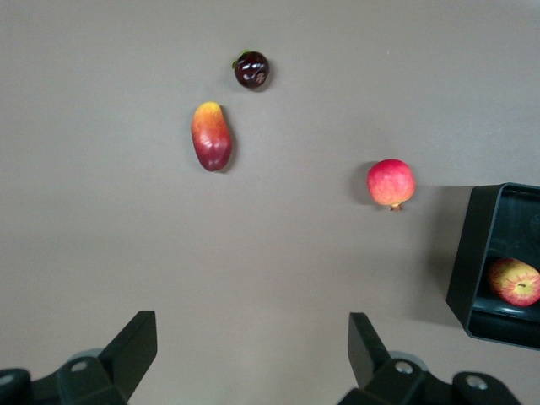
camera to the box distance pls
0.568 metres
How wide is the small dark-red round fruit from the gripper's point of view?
0.058 metres
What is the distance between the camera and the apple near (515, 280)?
0.513 metres
